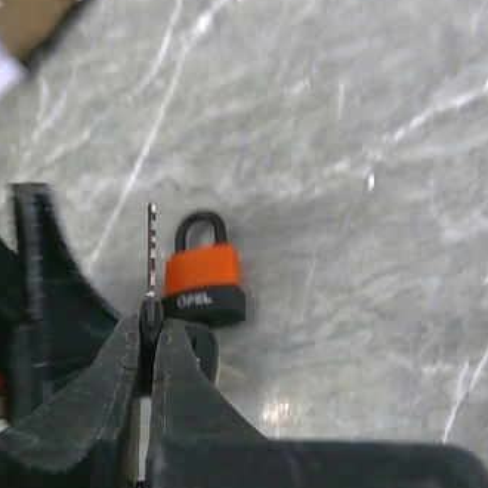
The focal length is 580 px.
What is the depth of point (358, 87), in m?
0.35
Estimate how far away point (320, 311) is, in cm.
30.6
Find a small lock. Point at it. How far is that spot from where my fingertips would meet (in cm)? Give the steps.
Where the fingertips would meet: at (151, 331), depth: about 14.9 cm
Small lock: at (201, 275), depth: about 32.1 cm
Ahead = object depth - fingertip depth = 32.1 - 14.9 = 17.2 cm
Right of the fingertips: about 2.2 cm
Down from the fingertips: about -0.9 cm
Straight-line distance = sqrt(ahead^2 + right^2 + down^2) = sqrt(17.2^2 + 2.2^2 + (-0.9)^2) = 17.4 cm
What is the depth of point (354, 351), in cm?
29.1
